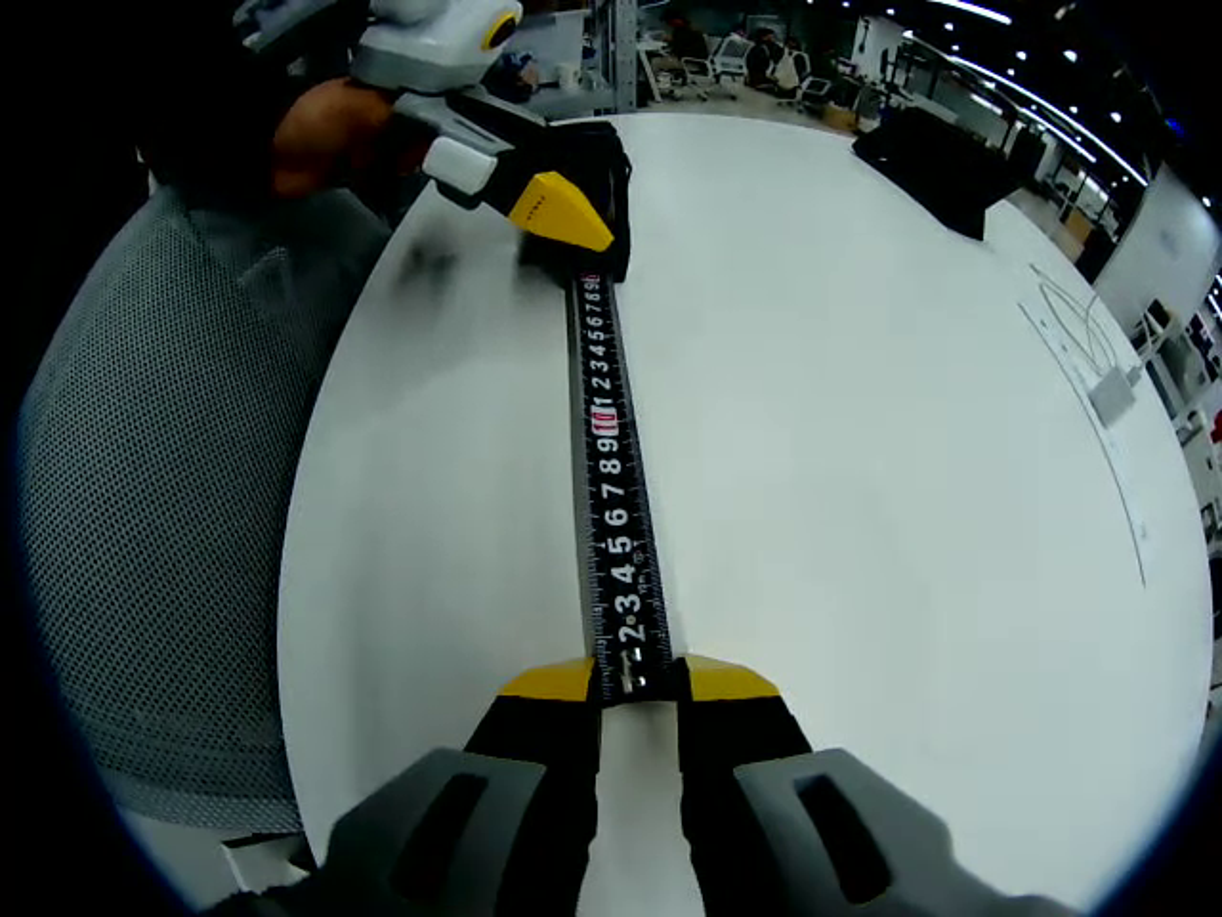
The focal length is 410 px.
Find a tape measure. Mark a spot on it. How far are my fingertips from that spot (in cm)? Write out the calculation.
Where the fingertips would meet: pixel (638, 653), depth: about 12.5 cm
Tape measure: pixel (621, 591), depth: about 12.2 cm
Forward = object depth - fingertip depth = 12.2 - 12.5 = -0.3 cm
Right of the fingertips: about -0.6 cm
Down from the fingertips: about -2.4 cm
Straight-line distance = sqrt(forward^2 + right^2 + down^2) = sqrt((-0.3)^2 + (-0.6)^2 + (-2.4)^2) = 2.5 cm
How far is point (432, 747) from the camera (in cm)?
10.9
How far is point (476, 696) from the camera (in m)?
0.119
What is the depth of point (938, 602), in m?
0.127
